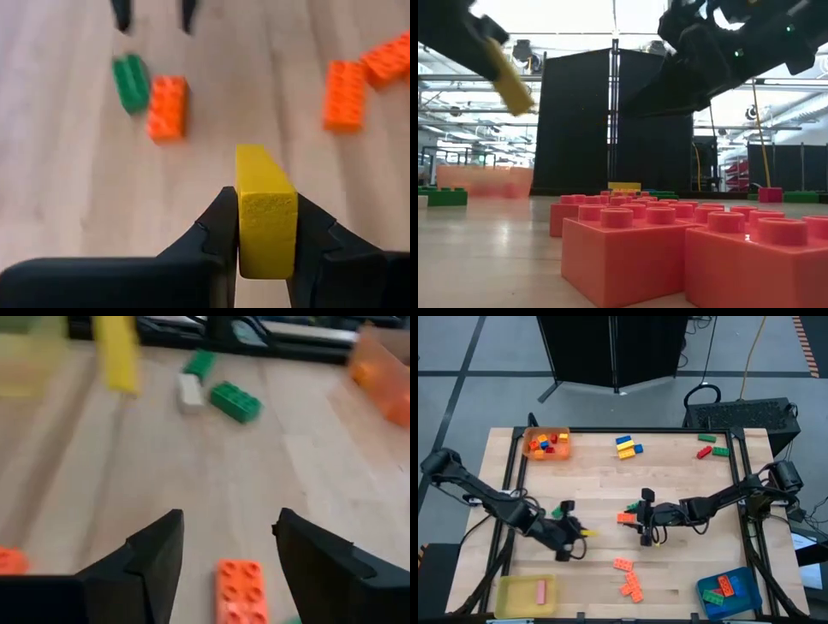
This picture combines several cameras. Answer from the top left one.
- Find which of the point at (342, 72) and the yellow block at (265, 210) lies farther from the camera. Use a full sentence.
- Measured from the camera, the farther of the point at (342, 72) and the yellow block at (265, 210) is the point at (342, 72).
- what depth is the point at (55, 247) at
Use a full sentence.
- The range from the camera to the point at (55, 247) is 0.262m.
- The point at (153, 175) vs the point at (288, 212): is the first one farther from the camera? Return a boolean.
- True
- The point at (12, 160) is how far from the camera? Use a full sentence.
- From the lens, the point at (12, 160) is about 0.311m away.
